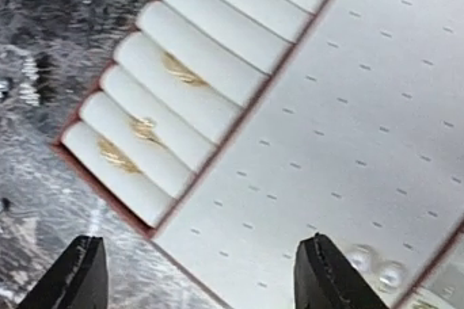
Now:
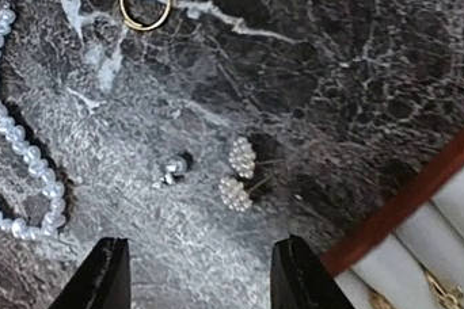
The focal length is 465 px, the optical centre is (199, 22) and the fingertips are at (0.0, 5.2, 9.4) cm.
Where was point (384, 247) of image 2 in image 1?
[96, 99]
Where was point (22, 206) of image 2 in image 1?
out of view
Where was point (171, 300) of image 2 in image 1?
[11, 183]
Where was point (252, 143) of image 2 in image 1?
[41, 62]
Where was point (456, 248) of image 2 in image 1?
[142, 94]
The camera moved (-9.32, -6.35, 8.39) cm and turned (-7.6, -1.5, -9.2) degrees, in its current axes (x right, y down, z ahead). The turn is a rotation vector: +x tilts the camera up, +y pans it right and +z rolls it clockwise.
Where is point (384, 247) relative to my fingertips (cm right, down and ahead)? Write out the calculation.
Match in image 1: (96, 99)
Lens distortion: too large to triangulate
Depth ≈ 11.3 cm
Right of the camera ≈ 5.2 cm
Down from the camera ≈ 6.3 cm
Offset = (right, down, depth) − fingertips = (5.2, 6.3, 11.3) − (0.0, 5.2, 9.4) = (5.2, 1.1, 1.9) cm
If I closed now, would that point be between the fingertips? no
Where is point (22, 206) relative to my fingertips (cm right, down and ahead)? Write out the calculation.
Match in image 1: out of view, so can't triangulate
Depth ≈ 17.6 cm
Right of the camera ≈ -7.5 cm
Down from the camera ≈ 7.8 cm
Offset = (right, down, depth) − fingertips = (-7.5, 7.8, 17.6) − (0.0, 5.2, 9.4) = (-7.5, 2.6, 8.2) cm
If I closed now, would that point be between the fingertips? no
